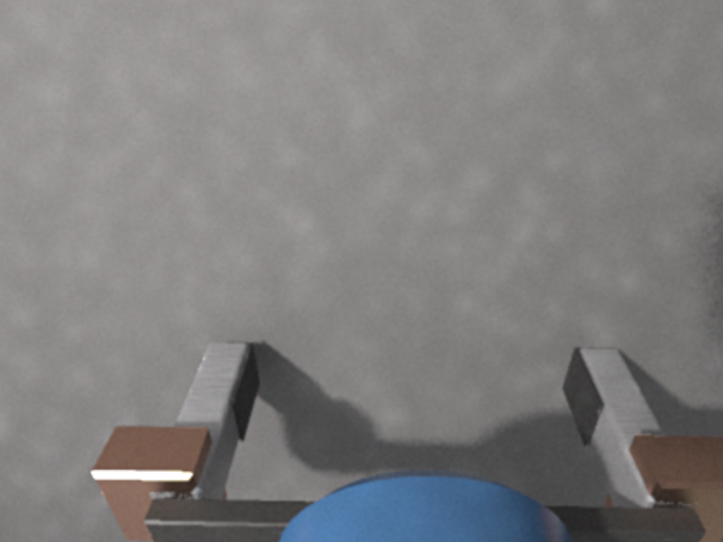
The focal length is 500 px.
pixel (233, 484) or pixel (704, 128) farther away:
Pixel (233, 484)
distance from camera to pixel (374, 455):
19.6 cm
pixel (112, 520) depth from viewpoint:
24.2 cm
